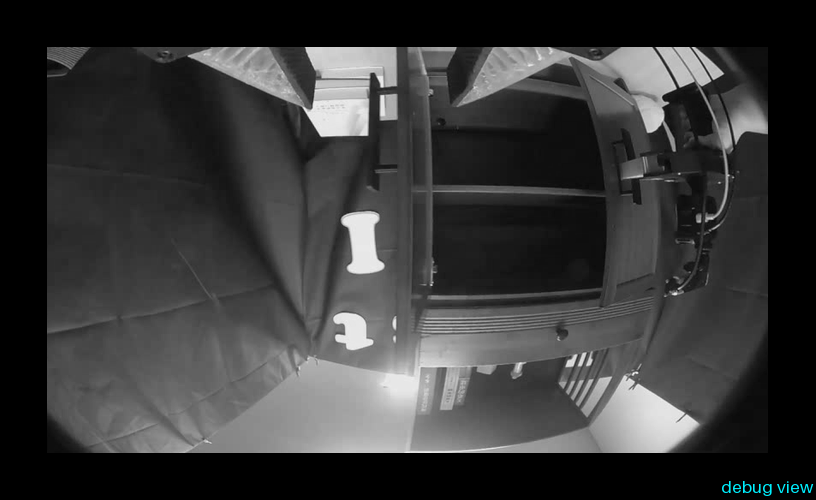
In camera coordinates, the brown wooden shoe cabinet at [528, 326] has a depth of 47.3 centimeters.
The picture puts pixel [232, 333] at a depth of 74.7 centimeters.
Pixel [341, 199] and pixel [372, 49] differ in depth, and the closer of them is pixel [372, 49].
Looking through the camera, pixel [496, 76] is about 9.8 centimeters away.
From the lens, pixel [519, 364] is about 74.6 centimeters away.
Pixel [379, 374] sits 148.5 centimeters from the camera.
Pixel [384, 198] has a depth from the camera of 125.4 centimeters.
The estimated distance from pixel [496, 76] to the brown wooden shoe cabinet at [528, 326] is 49.2 centimeters.
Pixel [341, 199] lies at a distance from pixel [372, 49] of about 86.5 centimeters.
